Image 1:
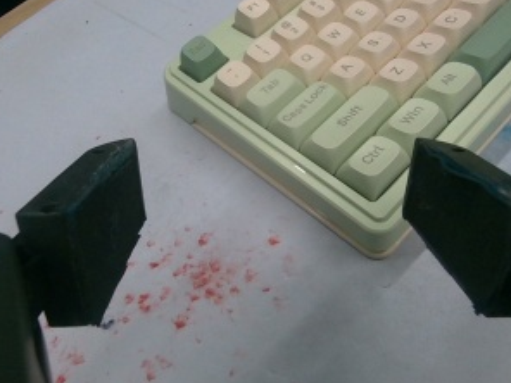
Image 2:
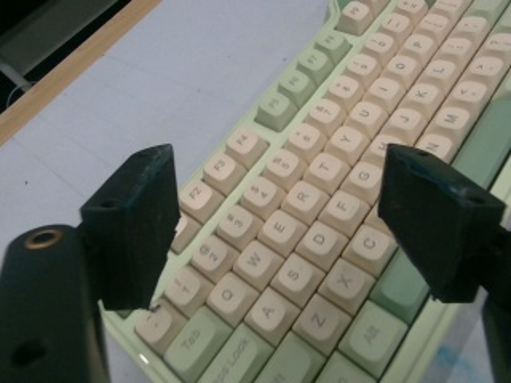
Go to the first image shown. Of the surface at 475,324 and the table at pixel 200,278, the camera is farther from the table at pixel 200,278.
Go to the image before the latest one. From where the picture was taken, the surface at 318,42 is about seventeen centimetres away.
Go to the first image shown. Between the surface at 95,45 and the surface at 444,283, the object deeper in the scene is the surface at 95,45.
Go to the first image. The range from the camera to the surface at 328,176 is fourteen centimetres.
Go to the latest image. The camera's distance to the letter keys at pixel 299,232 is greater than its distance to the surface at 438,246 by eight centimetres.
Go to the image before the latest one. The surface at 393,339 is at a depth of thirteen centimetres.
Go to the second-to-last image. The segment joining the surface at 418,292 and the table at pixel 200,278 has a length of nine centimetres.
